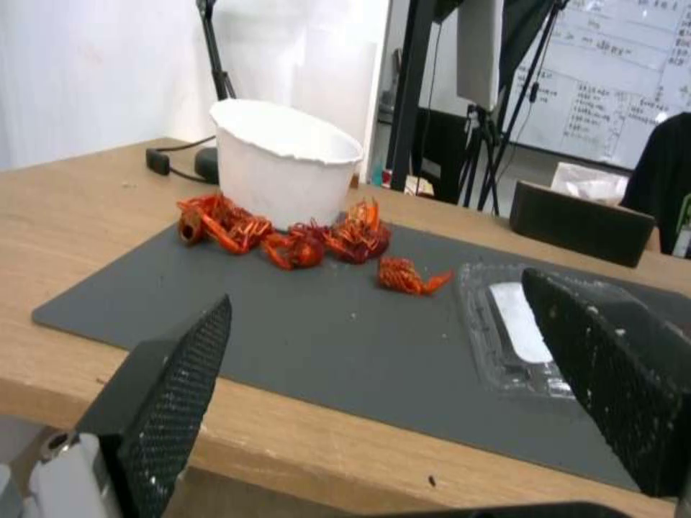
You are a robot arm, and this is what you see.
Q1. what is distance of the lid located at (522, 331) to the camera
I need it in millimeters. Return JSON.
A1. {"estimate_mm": 340}

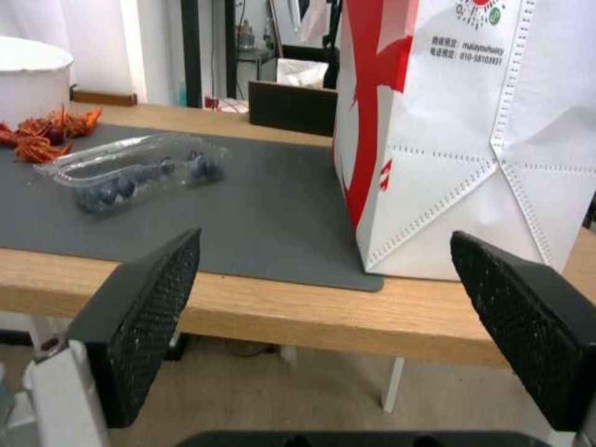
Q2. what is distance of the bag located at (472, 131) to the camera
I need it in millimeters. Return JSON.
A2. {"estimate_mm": 245}

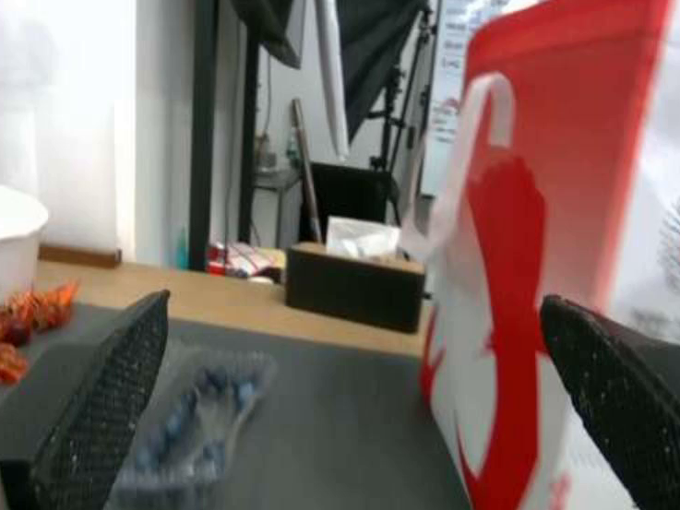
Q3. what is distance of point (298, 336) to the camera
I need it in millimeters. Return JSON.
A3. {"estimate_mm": 656}

